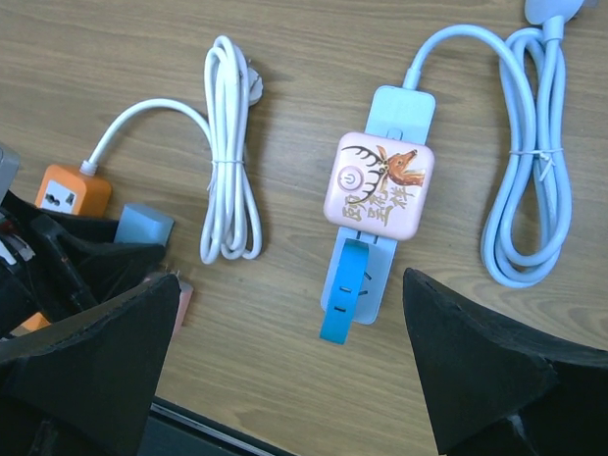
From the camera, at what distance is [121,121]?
346mm

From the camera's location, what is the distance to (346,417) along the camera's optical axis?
325mm

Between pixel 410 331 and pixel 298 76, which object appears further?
pixel 298 76

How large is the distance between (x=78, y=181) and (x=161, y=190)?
7.1 centimetres

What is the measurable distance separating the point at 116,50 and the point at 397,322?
0.352 metres

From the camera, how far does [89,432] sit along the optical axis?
3.45 inches

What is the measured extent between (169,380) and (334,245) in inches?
8.10

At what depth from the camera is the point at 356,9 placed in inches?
12.06

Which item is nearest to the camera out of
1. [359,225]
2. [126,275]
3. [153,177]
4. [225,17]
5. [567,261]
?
[359,225]

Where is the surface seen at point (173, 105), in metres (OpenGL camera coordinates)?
(-0.113, 0.106, -0.334)

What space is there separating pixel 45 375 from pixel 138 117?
1.083ft

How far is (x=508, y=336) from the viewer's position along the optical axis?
83 millimetres

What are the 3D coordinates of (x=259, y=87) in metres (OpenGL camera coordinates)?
(-0.036, 0.113, -0.313)

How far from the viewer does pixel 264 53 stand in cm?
32.6

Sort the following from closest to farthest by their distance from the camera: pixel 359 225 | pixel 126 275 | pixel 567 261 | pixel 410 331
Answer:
pixel 410 331
pixel 359 225
pixel 567 261
pixel 126 275

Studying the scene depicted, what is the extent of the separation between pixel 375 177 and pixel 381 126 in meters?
0.072

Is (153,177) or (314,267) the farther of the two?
(153,177)

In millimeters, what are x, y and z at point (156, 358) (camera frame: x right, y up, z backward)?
(-49, -43, -128)

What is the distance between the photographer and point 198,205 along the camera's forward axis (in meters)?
0.348

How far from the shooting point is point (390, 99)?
0.277 meters

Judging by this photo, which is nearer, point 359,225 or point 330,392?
point 359,225

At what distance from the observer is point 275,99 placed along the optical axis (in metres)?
0.326

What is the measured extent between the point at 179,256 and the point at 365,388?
0.200 m
